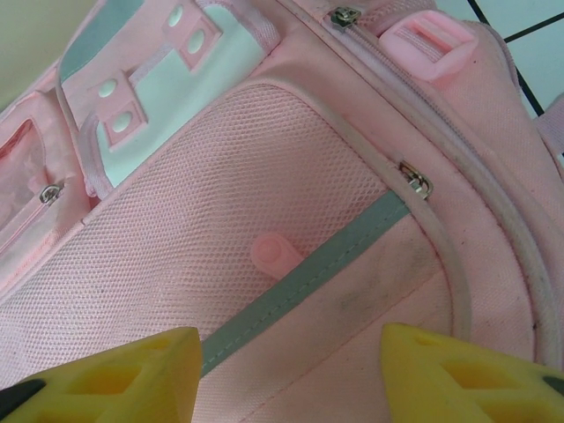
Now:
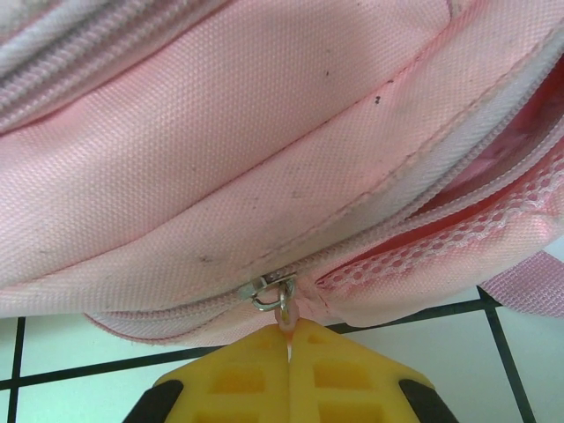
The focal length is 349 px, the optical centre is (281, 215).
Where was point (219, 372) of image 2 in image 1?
on the gripper
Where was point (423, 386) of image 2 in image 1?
on the gripper
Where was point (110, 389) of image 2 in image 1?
out of view
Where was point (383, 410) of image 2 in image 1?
on the gripper
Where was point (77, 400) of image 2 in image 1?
out of view
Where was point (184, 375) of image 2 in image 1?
on the gripper
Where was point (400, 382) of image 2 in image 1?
on the gripper
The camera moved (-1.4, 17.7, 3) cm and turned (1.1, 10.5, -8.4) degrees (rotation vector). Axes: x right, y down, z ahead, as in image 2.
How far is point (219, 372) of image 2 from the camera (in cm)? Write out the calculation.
Same point in image 1: it moves with the camera, so can't triangulate
Depth by eye ≈ 6.8 cm
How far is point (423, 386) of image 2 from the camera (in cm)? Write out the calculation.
Same point in image 1: it moves with the camera, so can't triangulate
Depth by eye ≈ 6.0 cm
